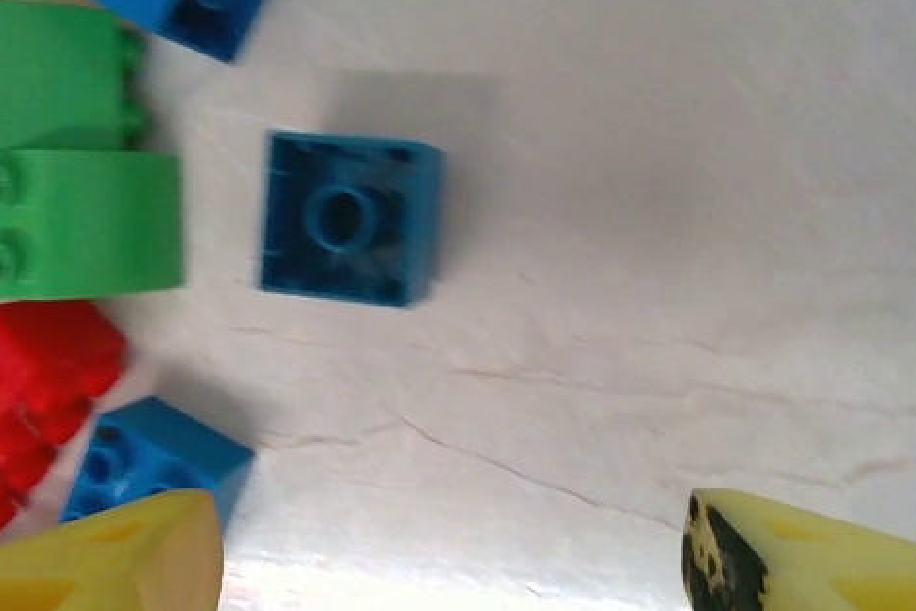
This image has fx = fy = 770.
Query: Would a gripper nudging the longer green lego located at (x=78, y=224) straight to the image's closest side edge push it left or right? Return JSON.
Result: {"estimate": "left"}
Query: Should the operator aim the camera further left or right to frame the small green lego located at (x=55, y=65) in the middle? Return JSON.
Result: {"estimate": "left"}
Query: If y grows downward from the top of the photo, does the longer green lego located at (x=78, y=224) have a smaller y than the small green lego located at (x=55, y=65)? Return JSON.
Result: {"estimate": "no"}
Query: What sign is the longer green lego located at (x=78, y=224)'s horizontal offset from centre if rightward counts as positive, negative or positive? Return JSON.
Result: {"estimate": "negative"}
